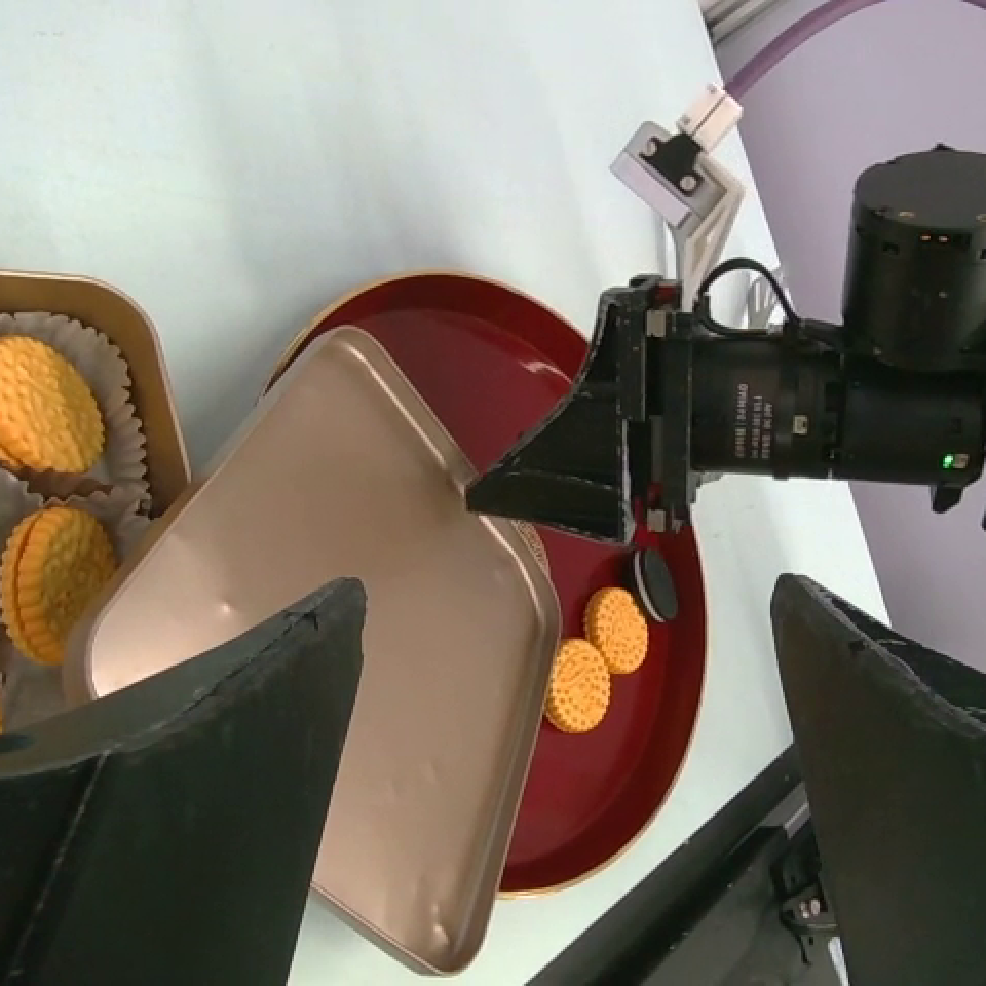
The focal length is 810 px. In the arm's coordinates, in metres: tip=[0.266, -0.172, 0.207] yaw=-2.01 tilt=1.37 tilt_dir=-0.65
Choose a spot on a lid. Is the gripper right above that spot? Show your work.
Lid: pixel (344, 481)
Where the gripper would land: (149, 708)
Error right in the picture ≈ 0.039 m
Error up in the picture ≈ 0.084 m
Picture right, in the arm's axes = (cos(yaw), sin(yaw)) = (cos(-2.01), sin(-2.01)) = (-0.425, -0.905)
Picture up, in the arm's axes = (-sin(yaw), cos(yaw)) = (0.905, -0.425)
Move = error right × picture right + error up × picture up = 0.039 × (-0.425, -0.905) + 0.084 × (0.905, -0.425) = (0.059, -0.071) m
Target = tip + move = (0.266, -0.172) + (0.059, -0.071) = (0.325, -0.243) m
Length of the move = √(0.059² + (-0.071)²) = 0.092 m
Lined up (within 0.02 m)? 0.092 ≥ 0.02, so no
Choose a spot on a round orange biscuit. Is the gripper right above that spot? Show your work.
Round orange biscuit: pixel (580, 678)
Where the gripper would land: (149, 708)
Error right in the picture ≈ 0.204 m
Error up in the picture ≈ 0.035 m
Picture right, in the arm's axes = (cos(yaw), sin(yaw)) = (cos(-2.01), sin(-2.01)) = (-0.425, -0.905)
Picture up, in the arm's axes = (-sin(yaw), cos(yaw)) = (0.905, -0.425)
Move = error right × picture right + error up × picture up = 0.204 × (-0.425, -0.905) + 0.035 × (0.905, -0.425) = (-0.055, -0.199) m
Target = tip + move = (0.266, -0.172) + (-0.055, -0.199) = (0.211, -0.371) m
Length of the move = √((-0.055)² + (-0.199)²) = 0.206 m
Lined up (within 0.02 m)? 0.206 ≥ 0.02, so no
